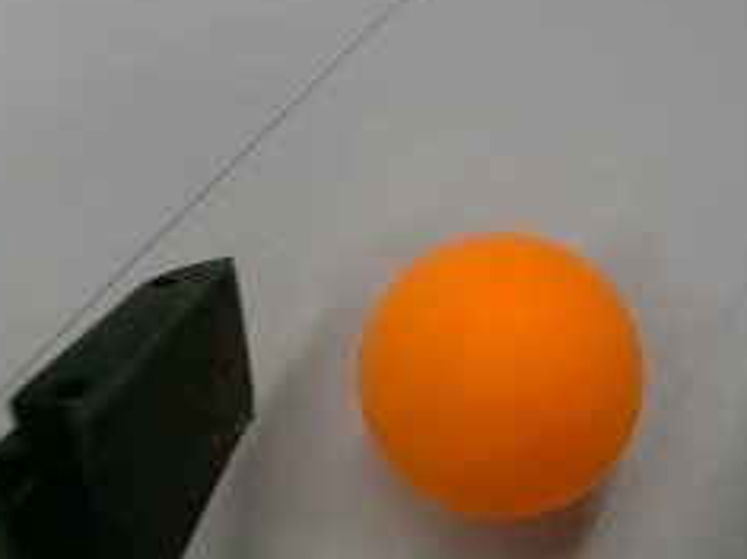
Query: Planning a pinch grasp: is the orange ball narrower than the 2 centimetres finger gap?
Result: No
